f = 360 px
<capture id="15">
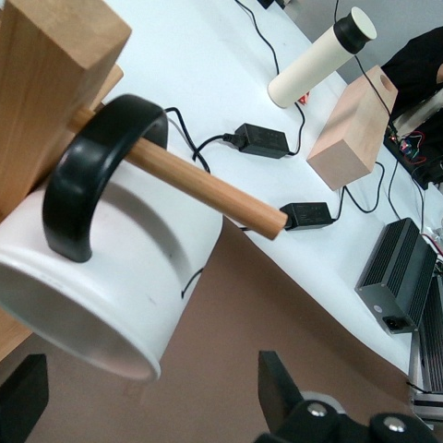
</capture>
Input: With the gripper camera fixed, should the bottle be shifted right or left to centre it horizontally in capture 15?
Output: Left
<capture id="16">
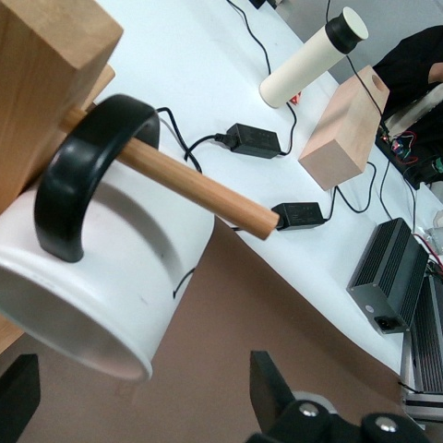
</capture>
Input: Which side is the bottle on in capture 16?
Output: Right
